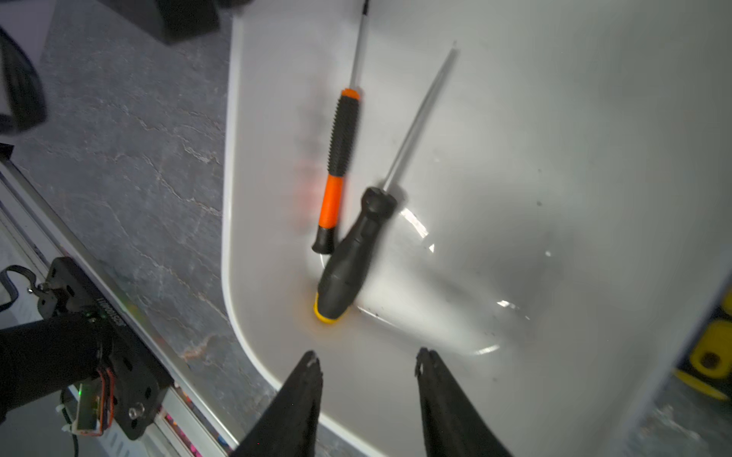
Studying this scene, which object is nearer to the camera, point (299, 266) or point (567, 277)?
point (567, 277)

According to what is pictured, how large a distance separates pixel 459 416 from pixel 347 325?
101 millimetres

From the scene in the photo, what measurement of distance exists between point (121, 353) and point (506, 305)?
13.35 inches

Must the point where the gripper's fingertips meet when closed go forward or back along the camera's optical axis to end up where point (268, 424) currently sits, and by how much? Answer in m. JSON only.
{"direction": "back", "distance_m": 0.028}

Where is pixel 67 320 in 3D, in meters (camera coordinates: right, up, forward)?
(-0.280, -0.085, 0.239)

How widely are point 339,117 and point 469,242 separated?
0.101 metres

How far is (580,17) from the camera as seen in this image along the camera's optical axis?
0.126m

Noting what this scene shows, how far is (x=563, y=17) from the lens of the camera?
12.8cm

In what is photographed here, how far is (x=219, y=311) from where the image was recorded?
217 mm

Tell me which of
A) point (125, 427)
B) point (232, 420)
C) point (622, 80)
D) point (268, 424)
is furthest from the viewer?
point (125, 427)

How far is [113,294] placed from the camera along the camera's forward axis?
0.855ft

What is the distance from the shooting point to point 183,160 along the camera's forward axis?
22.9 centimetres

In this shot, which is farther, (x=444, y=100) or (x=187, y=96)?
(x=187, y=96)

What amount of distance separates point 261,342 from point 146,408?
20.4cm

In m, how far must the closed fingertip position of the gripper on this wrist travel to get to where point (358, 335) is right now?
0.063

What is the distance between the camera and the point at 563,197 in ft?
0.439

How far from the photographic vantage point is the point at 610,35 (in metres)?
0.124

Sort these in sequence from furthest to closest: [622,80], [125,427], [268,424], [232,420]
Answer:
[125,427] > [232,420] > [622,80] > [268,424]

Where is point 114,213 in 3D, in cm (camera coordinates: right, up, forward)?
(-25.7, 0.9, 26.0)

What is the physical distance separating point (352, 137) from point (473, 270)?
0.103 metres

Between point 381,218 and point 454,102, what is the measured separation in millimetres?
72

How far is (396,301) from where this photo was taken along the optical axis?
163 millimetres

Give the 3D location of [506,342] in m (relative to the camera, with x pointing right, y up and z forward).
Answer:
(0.080, -0.064, 0.147)

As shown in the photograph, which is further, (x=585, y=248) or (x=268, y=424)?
(x=585, y=248)

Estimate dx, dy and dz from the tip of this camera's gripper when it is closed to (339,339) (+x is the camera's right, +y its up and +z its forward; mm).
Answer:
(-17, -14, 56)

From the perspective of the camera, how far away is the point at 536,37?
132 mm

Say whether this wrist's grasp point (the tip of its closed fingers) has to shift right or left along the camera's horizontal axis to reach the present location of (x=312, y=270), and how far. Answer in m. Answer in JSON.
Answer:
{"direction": "left", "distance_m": 0.038}
